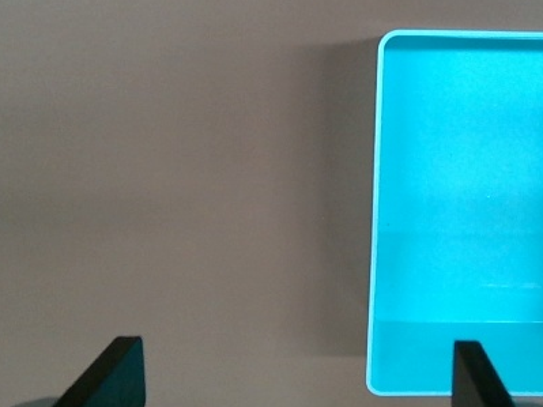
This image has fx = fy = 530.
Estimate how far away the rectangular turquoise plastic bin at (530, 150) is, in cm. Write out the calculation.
Real span ≈ 32.4 cm
Edge pixels: (528, 394), (541, 33)
Span in the image = sqrt((541 - 528)^2 + (394 - 33)^2) = 361 px
Depth = focal length * real span / span in the image = 530 * 32.4 / 361 = 47.6 cm
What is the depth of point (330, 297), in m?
0.551
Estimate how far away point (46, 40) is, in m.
0.478
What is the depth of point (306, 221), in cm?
52.7
